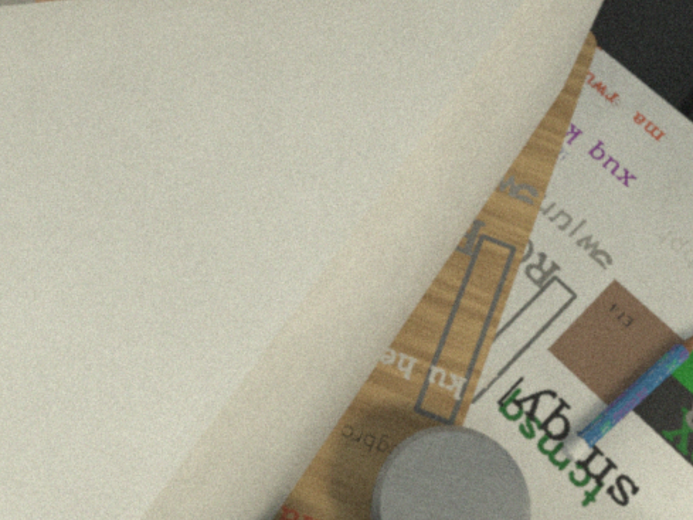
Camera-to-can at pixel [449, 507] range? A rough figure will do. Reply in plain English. The can at pixel [449, 507] lies at roughly 46 centimetres from the camera.
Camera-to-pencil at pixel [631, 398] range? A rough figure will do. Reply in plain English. Measured from the camera, the pencil at pixel [631, 398] is 51 centimetres away.
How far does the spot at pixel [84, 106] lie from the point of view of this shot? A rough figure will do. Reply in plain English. From the viewpoint of this photo, the spot at pixel [84, 106] is 26 centimetres away.
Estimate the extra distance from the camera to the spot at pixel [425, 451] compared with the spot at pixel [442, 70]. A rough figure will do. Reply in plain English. In this image, the spot at pixel [425, 451] is behind the spot at pixel [442, 70] by roughly 20 centimetres.
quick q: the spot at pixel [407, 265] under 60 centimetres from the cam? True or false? true
